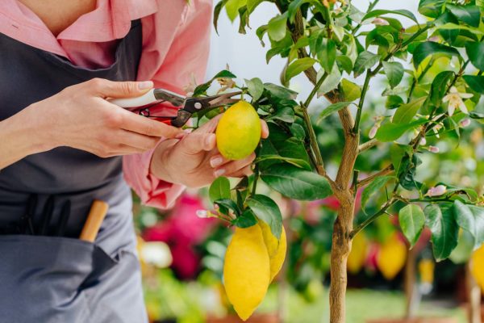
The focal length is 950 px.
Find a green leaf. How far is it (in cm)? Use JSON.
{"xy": [296, 182], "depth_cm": 99.6}
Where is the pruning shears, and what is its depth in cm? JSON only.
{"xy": [176, 101], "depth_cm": 111.1}
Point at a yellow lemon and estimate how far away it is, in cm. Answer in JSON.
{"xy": [246, 270], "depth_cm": 101.7}
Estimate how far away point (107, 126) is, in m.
1.072
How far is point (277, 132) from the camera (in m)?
1.067
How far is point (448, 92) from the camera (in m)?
1.012
